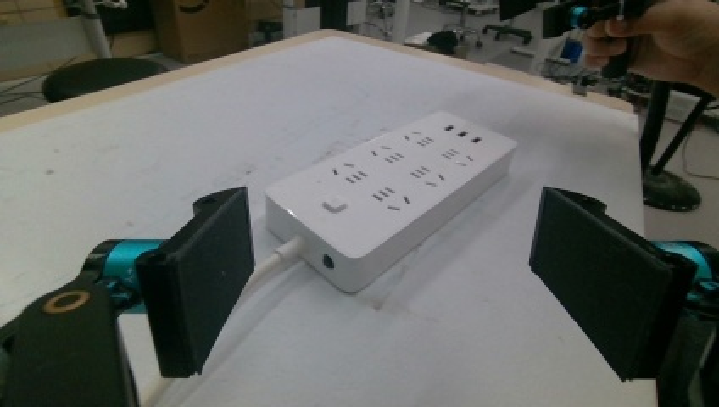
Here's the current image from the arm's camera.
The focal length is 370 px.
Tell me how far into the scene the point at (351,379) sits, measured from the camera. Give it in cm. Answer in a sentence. Measured from the camera, the point at (351,379) is 17.6 cm away.
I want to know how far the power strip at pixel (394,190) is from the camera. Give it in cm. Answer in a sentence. The distance from the camera to the power strip at pixel (394,190) is 25.2 cm.
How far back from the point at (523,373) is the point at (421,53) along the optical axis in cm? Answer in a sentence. Subtracting the depth of the point at (523,373) from that of the point at (421,53) gives 44.9 cm.
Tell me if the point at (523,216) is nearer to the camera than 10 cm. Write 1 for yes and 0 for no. 0
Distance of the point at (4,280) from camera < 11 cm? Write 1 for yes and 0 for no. 0
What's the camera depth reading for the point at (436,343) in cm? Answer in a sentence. Looking through the camera, the point at (436,343) is about 19.6 cm away.
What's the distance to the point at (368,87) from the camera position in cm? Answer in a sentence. The depth of the point at (368,87) is 48.4 cm.
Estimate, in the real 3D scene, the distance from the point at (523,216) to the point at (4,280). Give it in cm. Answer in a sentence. The distance of the point at (523,216) from the point at (4,280) is about 34.0 cm.
